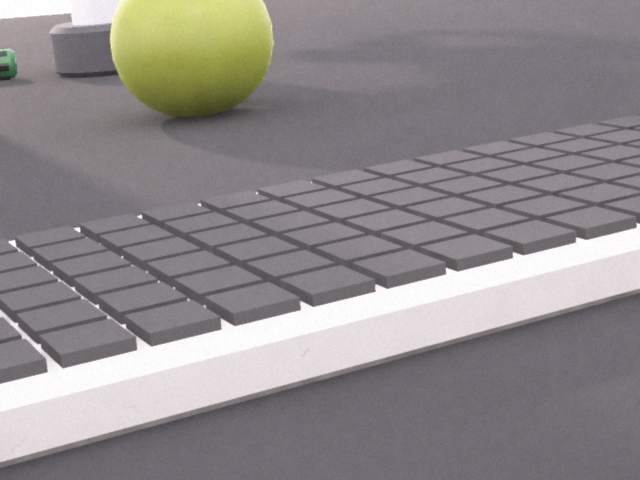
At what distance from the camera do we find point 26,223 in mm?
451

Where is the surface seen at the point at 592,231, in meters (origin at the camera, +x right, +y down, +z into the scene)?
(0.067, -0.002, 0.313)

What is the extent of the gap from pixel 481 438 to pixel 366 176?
167 mm

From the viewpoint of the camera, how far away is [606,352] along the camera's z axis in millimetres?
276

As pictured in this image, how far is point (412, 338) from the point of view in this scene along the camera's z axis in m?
0.282

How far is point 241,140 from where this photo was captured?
0.578 metres

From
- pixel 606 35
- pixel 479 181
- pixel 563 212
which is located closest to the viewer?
pixel 563 212

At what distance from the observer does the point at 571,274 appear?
0.984ft

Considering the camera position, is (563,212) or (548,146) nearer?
(563,212)

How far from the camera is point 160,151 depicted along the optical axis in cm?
56.9

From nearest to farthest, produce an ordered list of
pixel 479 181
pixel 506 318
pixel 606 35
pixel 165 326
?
pixel 165 326 → pixel 506 318 → pixel 479 181 → pixel 606 35

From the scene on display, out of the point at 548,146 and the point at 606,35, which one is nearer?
the point at 548,146

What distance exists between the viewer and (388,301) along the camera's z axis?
28.0cm

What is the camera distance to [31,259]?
33.2 centimetres

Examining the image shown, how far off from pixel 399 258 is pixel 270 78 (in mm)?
497

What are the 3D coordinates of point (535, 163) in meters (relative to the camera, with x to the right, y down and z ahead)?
(0.066, -0.024, 0.391)

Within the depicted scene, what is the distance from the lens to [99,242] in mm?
355

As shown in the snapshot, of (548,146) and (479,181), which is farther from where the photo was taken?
(548,146)

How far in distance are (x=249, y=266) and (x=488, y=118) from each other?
0.289 m

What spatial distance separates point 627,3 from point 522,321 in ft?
2.650

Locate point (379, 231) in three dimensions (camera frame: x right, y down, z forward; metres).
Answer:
(0.015, -0.002, 0.329)

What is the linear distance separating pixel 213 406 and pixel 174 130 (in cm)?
37.3

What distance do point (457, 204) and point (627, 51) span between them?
445 mm
